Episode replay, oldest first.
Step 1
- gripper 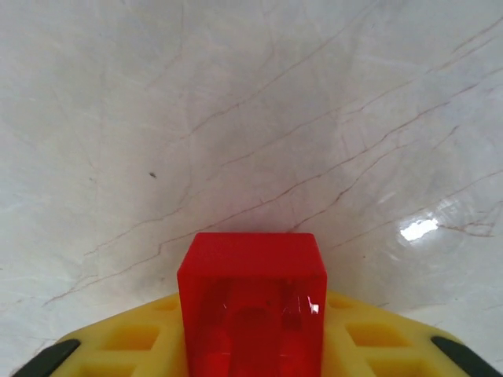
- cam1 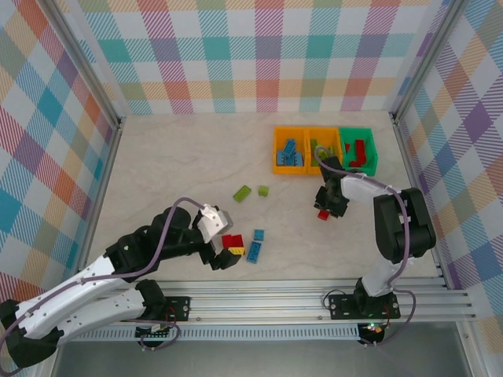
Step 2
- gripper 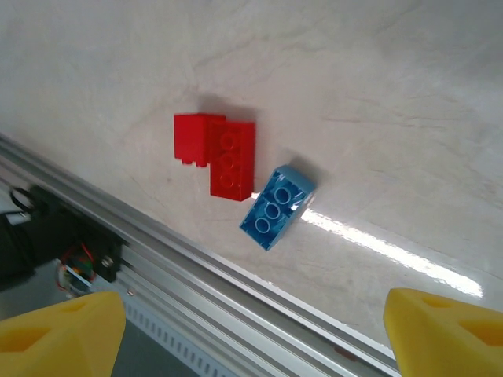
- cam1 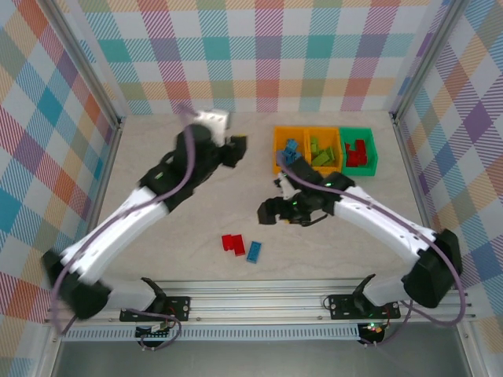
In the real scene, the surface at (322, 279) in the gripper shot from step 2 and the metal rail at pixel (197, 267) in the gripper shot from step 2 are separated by 13.9 cm, point to point.
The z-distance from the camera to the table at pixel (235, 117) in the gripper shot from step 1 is 8.0 cm.
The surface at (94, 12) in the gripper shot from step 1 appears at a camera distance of 7.5 cm.
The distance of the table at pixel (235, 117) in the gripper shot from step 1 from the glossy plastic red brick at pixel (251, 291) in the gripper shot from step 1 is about 4.3 cm.
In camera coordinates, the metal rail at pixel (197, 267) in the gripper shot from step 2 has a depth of 33.3 cm.
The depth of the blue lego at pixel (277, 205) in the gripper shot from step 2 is 23.9 cm.
